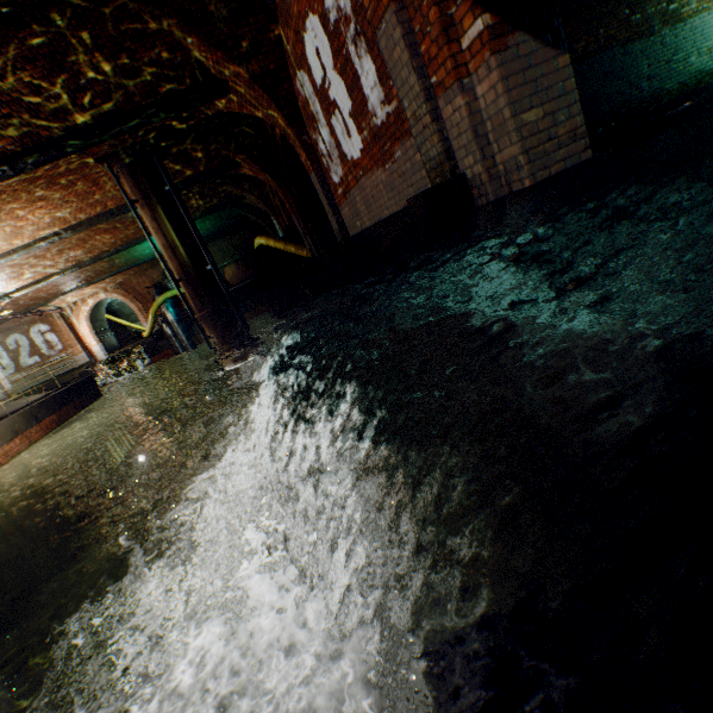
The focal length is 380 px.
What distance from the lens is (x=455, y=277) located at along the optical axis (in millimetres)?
3034

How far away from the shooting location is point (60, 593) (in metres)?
10.5

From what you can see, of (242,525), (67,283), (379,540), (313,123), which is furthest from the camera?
(67,283)

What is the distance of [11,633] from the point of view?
9.28m

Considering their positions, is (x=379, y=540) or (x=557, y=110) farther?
(x=557, y=110)

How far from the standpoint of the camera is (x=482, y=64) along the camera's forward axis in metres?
3.05

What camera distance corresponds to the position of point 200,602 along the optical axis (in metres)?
8.65

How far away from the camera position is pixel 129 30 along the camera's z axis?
223 inches

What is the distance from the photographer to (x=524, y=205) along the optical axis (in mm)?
3186

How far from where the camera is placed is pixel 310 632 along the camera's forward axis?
655 cm

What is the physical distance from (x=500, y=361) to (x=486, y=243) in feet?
5.59

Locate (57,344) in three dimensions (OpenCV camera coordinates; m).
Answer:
(-19.68, -0.78, 24.69)

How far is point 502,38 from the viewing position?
9.62ft

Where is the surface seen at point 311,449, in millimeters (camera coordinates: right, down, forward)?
(-1466, 3007, 12296)

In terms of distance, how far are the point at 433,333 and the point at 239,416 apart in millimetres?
20217

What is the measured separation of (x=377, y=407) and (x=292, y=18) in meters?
6.73

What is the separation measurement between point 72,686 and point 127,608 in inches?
66.0

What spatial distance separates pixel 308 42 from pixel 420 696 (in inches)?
358

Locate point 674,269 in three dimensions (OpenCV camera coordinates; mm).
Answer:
(1579, -431, 1926)

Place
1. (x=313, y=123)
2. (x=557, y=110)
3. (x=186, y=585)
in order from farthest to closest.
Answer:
(x=186, y=585), (x=313, y=123), (x=557, y=110)

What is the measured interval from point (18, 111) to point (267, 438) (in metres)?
9.05

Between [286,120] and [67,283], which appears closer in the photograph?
[286,120]

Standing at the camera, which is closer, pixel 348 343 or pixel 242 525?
pixel 348 343
